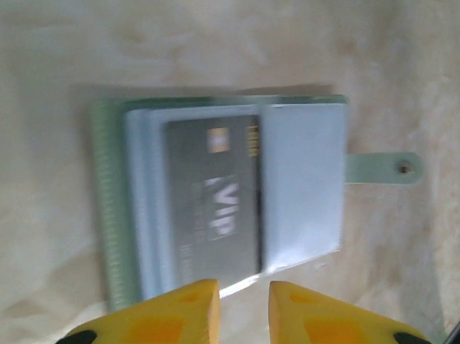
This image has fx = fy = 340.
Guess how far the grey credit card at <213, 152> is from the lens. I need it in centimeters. 15.7
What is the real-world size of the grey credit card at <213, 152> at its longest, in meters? 0.082
